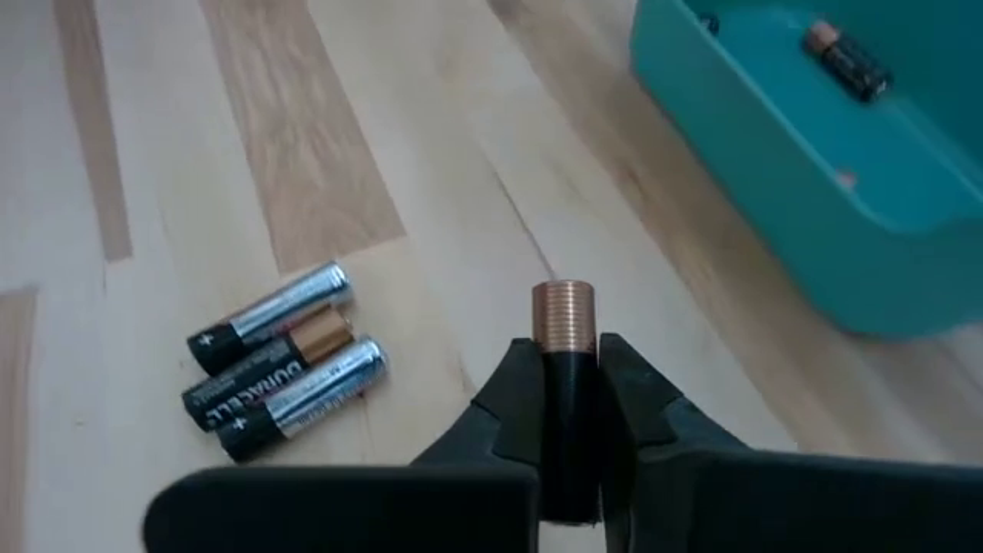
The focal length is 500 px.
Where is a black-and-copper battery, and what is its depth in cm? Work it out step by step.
Pixel: (564, 335)
Opposite edges: (563, 281), (574, 523)
Size in the image = sqrt((574 - 563)^2 + (523 - 281)^2) = 242 px
True size: about 4.4 cm
Distance = focal length * true size / size in the image = 500 * 4.4 / 242 = 9.1 cm
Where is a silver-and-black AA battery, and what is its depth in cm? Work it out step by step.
Pixel: (354, 369)
Opposite edges: (292, 382), (316, 420)
Size in the image = sqrt((316 - 292)^2 + (420 - 382)^2) = 45 px
True size: about 1.3 cm
Distance = focal length * true size / size in the image = 500 * 1.3 / 45 = 14.4 cm
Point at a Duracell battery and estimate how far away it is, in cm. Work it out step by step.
Pixel: (274, 366)
Opposite edges: (257, 350), (279, 387)
Size in the image = sqrt((279 - 257)^2 + (387 - 350)^2) = 43 px
True size: about 1.3 cm
Distance = focal length * true size / size in the image = 500 * 1.3 / 43 = 15.1 cm
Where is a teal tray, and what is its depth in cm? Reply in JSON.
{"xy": [834, 178], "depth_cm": 14.6}
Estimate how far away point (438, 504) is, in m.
0.04
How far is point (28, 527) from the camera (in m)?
0.13
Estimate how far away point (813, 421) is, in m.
0.16
